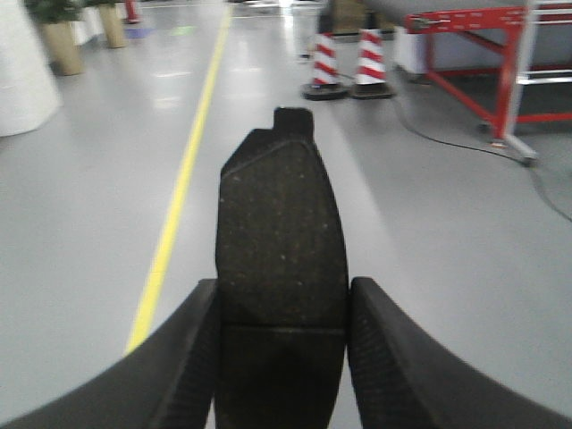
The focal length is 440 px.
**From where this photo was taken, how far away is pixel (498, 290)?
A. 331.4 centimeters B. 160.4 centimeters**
B.

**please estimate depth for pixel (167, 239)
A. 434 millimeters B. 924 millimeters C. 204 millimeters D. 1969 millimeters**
D.

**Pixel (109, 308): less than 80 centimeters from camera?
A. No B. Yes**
A.

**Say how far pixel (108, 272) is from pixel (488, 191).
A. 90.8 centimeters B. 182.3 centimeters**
B.

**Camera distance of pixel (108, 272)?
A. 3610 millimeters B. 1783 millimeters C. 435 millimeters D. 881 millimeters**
B.

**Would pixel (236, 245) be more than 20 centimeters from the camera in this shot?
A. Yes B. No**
B.

